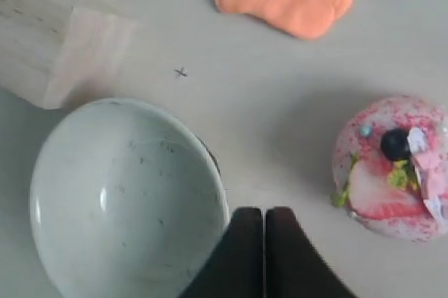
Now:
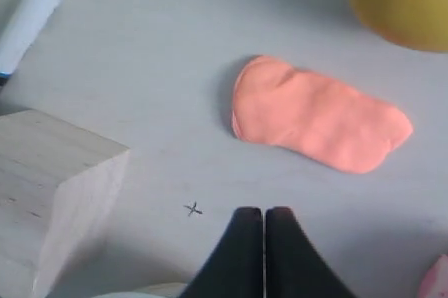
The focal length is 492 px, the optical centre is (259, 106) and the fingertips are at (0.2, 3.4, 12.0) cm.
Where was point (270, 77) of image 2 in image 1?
out of view
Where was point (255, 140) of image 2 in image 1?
[230, 9]
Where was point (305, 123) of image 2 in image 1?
out of view
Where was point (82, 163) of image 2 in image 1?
[95, 9]
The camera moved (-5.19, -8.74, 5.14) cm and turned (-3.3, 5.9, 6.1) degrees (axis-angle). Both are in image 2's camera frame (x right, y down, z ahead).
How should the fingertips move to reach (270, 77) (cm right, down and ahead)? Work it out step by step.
In image 1: out of view, so can't triangulate
Depth by eye: about 22.9 cm
Right of the camera = (x - centre x) * depth / focal length = (270 - 259) * 22.9 / 492 = 0.5 cm
Down from the camera = (y - centre y) * depth / focal length = (77 - 106) * 22.9 / 492 = -1.3 cm
Offset = (right, down, depth) - fingertips = (0.5, -1.3, 22.9) - (0.2, 3.4, 12.0) = (0.3, -4.7, 10.9) cm
Is that point where the fingertips would close? no
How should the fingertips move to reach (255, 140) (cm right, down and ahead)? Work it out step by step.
In image 1: (230, 9)
Lens distortion: small
Corrected for the turn = (230, 9) rotated by (3.3, -5.9, -6.1) degrees = (166, -16)
Disparity in y = -16 - 140 = -156 px
Pixels from centre = -16 - 106 = -122 px
Depth = (focal length * move down - pixels from centre * move ahead) / disparity = (492 * (-8.74) - (-122) * 5.14) / (-156) = (-4300.08 - (-627.08)) / (-156) = -3673 / (-156) = 23.5 cm
Right of the camera = (x - centre x) * depth / focal length = (255 - 259) * 23.5 / 492 = -0.2 cm
Down from the camera = (y - centre y) * depth / focal length = (140 - 106) * 23.5 / 492 = 1.6 cm
Offset = (right, down, depth) - fingertips = (-0.2, 1.6, 23.5) - (0.2, 3.4, 12.0) = (-0.4, -1.8, 11.5) cm
Is that point where the fingertips would close? no
